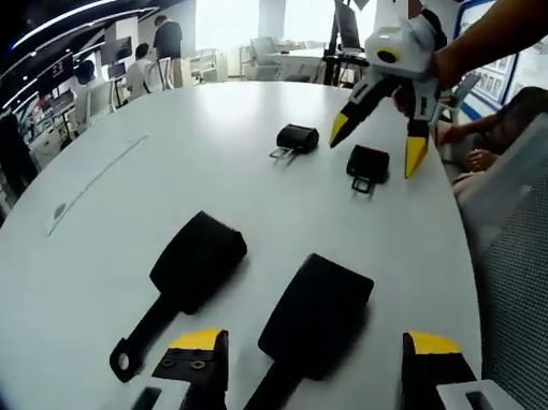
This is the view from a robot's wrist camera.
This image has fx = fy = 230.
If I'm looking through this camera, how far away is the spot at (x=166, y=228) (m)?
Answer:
Estimated at 0.220 metres.
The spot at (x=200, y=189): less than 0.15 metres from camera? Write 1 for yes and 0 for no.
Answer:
0
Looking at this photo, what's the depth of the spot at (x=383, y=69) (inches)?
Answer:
It's roughly 8.9 inches from the lens.
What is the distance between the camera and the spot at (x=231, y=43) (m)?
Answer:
It's about 3.797 metres away.
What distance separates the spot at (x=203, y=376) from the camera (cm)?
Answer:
It's 6.3 centimetres away.
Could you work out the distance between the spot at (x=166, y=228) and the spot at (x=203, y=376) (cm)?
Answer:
It comes to 18.3 centimetres.
